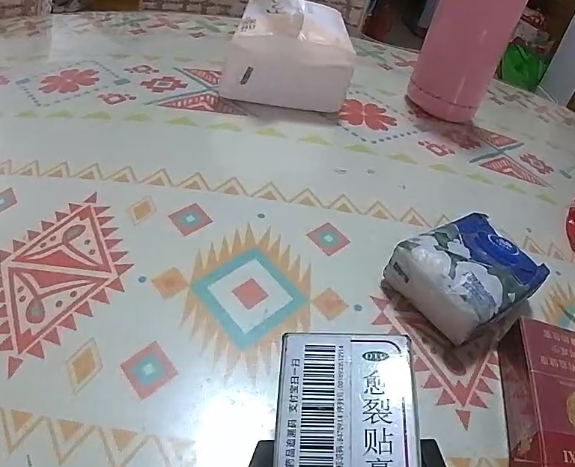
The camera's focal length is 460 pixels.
What's the depth of the barcode near (318,415) in this frame? (in centimeters) Round it. Just the number. Answer: 10
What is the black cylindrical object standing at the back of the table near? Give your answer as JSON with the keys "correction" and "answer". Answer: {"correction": "The cylindrical object at the back is pink, not black.", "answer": "It stands to the right of a white, soft-looking package."}
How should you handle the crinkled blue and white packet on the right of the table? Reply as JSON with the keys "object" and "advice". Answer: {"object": "blue and white packet", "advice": "Grip it gently by its sides, since the soft wrapping could be crushed or torn."}
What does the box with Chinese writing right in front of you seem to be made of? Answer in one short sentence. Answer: It seems to be made of thin printed cardboard.
Report the depth difference of pixel (20,55) with respect to pixel (233,123). (in centimeters) Round it. Just the number. Answer: 8
Depth to pixel (301,271), please. (in centimeters) Round it. Just the number. Answer: 22
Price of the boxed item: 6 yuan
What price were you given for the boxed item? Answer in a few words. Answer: 6 yuan
